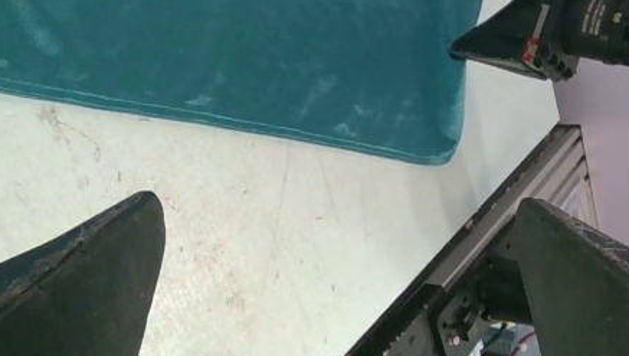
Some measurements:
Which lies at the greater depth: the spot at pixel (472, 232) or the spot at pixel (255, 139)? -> The more distant is the spot at pixel (472, 232).
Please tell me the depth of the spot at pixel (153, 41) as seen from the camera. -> The spot at pixel (153, 41) sits about 37.5 centimeters away.
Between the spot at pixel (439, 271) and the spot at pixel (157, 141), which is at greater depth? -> the spot at pixel (439, 271)
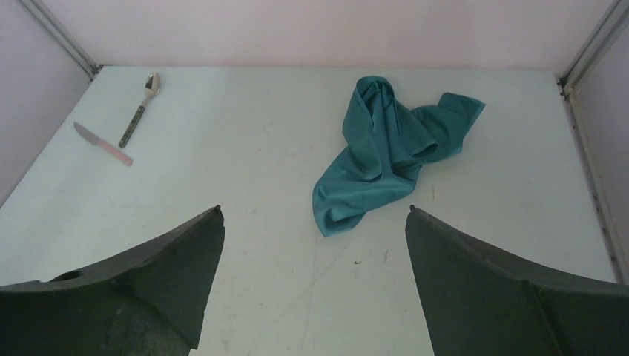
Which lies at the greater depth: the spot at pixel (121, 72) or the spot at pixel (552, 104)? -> The more distant is the spot at pixel (121, 72).
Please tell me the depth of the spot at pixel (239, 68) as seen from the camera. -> The spot at pixel (239, 68) sits about 78.4 centimeters away.
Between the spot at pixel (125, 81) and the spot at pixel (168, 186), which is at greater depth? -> the spot at pixel (125, 81)
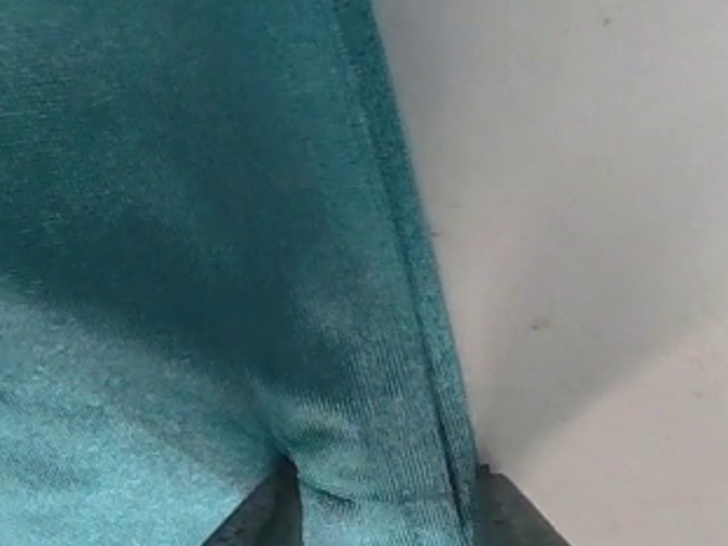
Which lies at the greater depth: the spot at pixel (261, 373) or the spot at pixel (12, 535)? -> The more distant is the spot at pixel (12, 535).
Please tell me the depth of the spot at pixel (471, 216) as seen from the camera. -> The spot at pixel (471, 216) sits about 12.3 centimeters away.
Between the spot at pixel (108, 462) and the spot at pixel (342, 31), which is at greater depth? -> the spot at pixel (108, 462)
